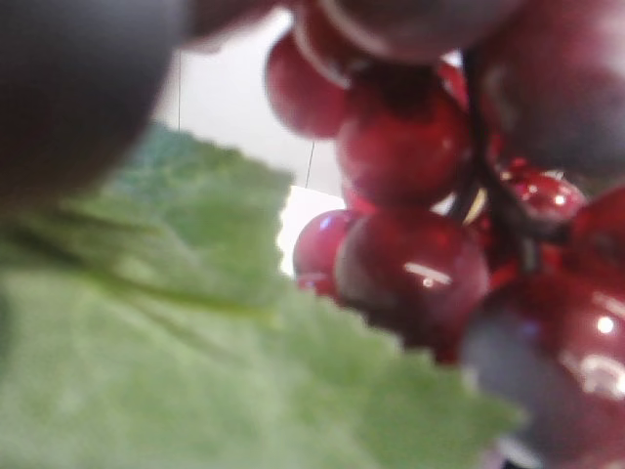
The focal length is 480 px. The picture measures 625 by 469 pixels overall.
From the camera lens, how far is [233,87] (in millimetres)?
1078

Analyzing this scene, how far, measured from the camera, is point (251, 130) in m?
1.09

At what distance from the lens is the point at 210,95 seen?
3.603ft

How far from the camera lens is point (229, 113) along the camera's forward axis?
110.1cm
